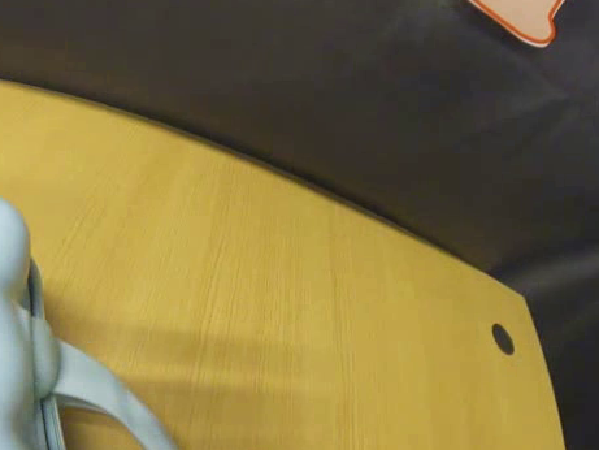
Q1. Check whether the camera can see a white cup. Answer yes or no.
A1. No

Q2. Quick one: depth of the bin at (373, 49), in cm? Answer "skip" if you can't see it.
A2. skip

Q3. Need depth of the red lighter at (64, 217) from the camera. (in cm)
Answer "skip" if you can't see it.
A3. skip

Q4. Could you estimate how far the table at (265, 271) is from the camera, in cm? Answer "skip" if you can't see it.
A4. Somewhere near 37.8 cm.

